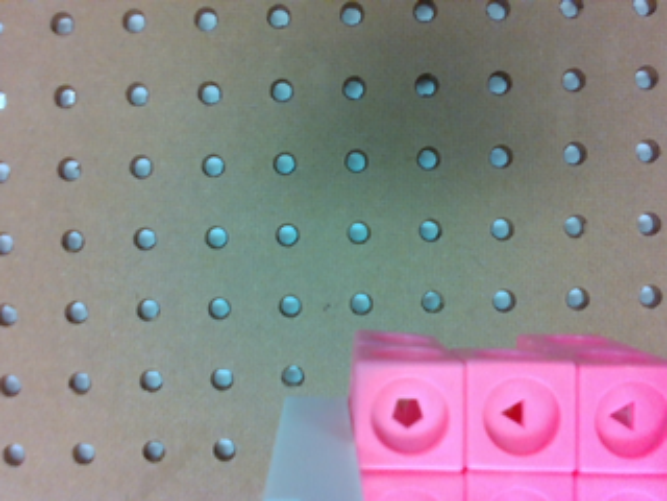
the point at (482, 107) camera distance:
22.3 centimetres
the point at (315, 195) depth value:
22.5 centimetres
the point at (509, 255) z-depth:
22.5 centimetres
the point at (334, 111) camera distance:
22.4 centimetres
camera-to-point at (436, 201) distance:
22.5 centimetres
the point at (586, 61) → the point at (315, 195) length:
10.4 centimetres
